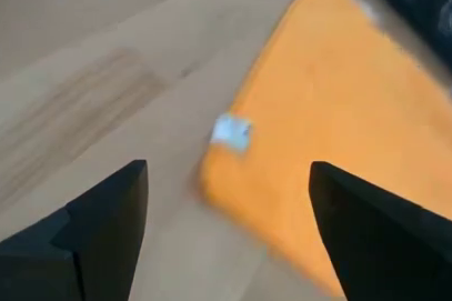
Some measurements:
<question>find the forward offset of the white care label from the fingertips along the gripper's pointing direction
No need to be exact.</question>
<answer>Roughly 95 mm.</answer>
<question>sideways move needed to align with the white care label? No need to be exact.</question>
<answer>14 mm right.</answer>
